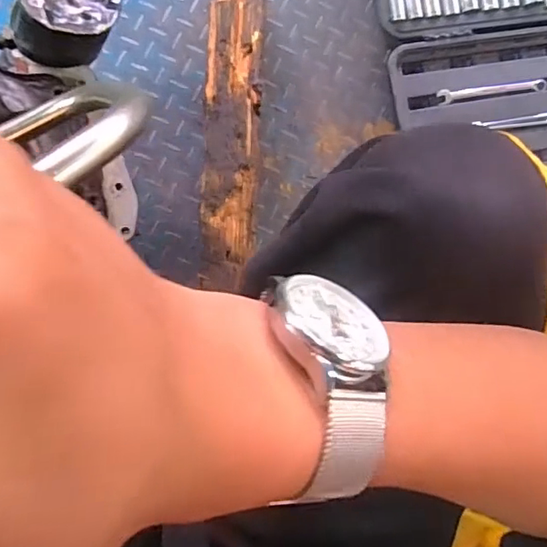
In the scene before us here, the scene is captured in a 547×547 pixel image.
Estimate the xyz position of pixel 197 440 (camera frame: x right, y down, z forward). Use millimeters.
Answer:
(-15, 34, 116)

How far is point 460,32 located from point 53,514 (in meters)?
0.767

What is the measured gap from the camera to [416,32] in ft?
2.230

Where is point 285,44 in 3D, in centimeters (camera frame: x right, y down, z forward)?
(1.8, -33.0, 71.3)

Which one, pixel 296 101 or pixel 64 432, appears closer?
pixel 64 432

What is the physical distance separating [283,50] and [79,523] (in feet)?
2.392

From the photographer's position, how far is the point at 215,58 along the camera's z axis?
625 mm

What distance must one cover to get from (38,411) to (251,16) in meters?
0.651

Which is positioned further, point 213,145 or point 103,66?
point 103,66

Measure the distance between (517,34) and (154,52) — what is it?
518 millimetres

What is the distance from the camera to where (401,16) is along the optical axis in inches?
26.48

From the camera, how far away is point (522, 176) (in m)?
0.231

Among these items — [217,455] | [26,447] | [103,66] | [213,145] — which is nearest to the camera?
[26,447]

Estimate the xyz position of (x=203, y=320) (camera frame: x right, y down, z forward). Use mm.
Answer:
(-18, 12, 141)

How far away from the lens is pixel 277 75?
715 millimetres

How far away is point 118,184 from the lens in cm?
45.0

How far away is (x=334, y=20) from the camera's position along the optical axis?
2.336ft

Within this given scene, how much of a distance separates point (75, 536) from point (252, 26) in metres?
0.645

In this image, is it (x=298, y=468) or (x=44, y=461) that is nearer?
(x=44, y=461)

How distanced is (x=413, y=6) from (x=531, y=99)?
21.7cm

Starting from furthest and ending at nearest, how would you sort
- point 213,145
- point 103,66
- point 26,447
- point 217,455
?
point 103,66
point 213,145
point 217,455
point 26,447

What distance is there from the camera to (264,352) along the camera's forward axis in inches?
5.75

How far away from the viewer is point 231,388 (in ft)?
0.431
